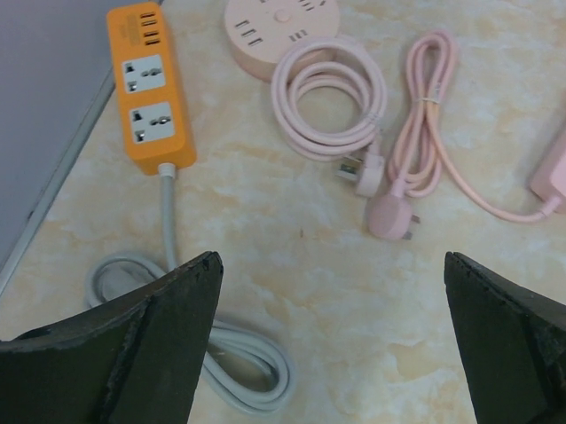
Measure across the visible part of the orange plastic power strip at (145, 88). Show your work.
Real size ≈ 5.2 cm
Endpoints: (117, 95), (180, 81)
Apparent size = √((180 - 117)² + (95 - 81)²) = 65 px
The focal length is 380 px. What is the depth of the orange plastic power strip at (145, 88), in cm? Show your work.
Distance = focal length · real size / apparent size = 380 · 5.2 / 65 = 30.4 cm
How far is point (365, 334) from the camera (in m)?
0.302
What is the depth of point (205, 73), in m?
0.366
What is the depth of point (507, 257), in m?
0.327
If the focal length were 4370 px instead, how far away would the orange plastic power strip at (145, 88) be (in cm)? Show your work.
Distance = focal length · real size / apparent size = 4370 · 5.2 / 65 = 349.6 cm
